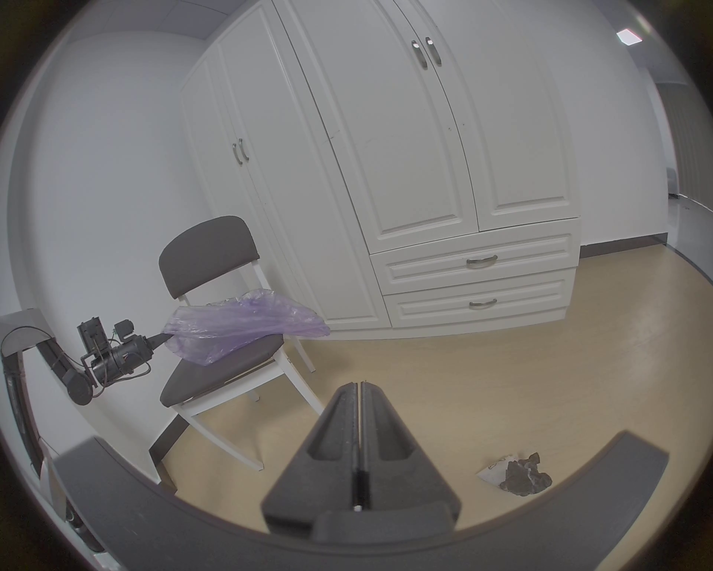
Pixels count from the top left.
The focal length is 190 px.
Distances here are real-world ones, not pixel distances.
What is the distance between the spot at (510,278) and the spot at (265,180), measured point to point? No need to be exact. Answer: 1.03 meters
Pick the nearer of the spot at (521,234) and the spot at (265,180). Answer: the spot at (521,234)
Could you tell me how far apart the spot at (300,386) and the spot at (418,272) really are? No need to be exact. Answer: 0.54 meters
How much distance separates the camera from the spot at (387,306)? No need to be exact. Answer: 0.83 meters
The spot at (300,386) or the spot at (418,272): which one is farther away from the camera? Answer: the spot at (418,272)
